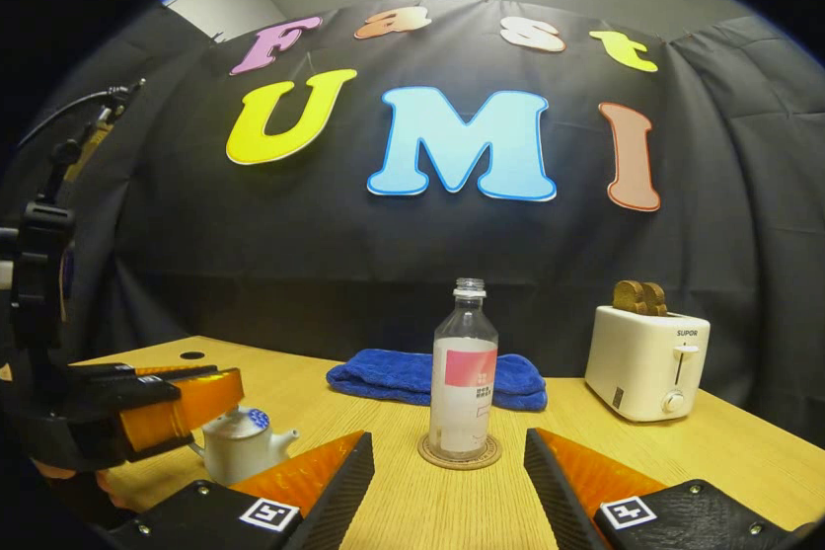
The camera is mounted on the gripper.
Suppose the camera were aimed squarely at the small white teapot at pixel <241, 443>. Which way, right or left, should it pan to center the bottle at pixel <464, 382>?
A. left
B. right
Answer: B
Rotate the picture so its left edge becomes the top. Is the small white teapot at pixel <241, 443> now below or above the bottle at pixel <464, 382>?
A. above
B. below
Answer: A
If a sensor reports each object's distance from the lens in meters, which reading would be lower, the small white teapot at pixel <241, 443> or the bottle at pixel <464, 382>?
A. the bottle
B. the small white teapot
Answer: B
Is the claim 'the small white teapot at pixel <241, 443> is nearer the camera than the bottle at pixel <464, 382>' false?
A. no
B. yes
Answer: A
